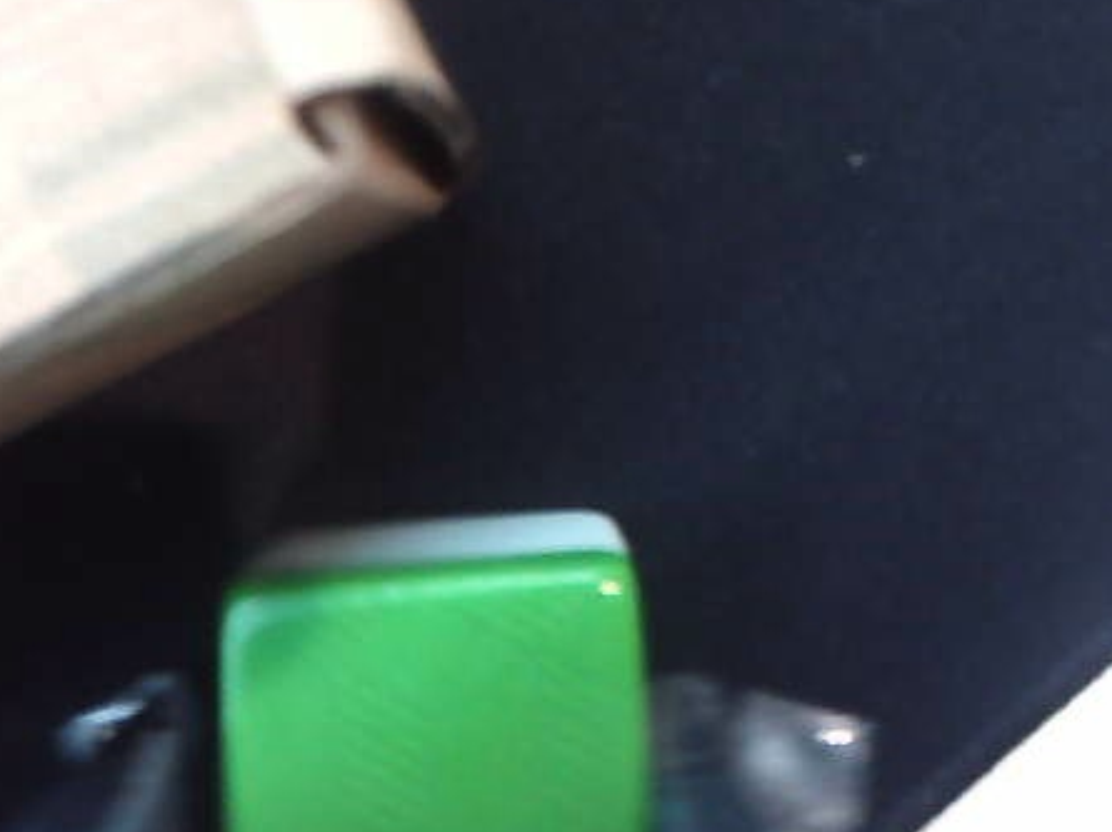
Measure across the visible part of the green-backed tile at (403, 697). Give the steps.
True size ~ 3.2 cm
Edge pixels: (221, 697), (645, 697)
Size in pixels = 645 - 221 = 424 px
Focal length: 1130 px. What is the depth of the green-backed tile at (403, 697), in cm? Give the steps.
Depth = focal length * true size / size in pixels = 1130 * 3.2 / 424 = 8.5 cm
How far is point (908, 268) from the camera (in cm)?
11.0
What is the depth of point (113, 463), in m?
0.109
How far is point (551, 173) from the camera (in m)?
0.110
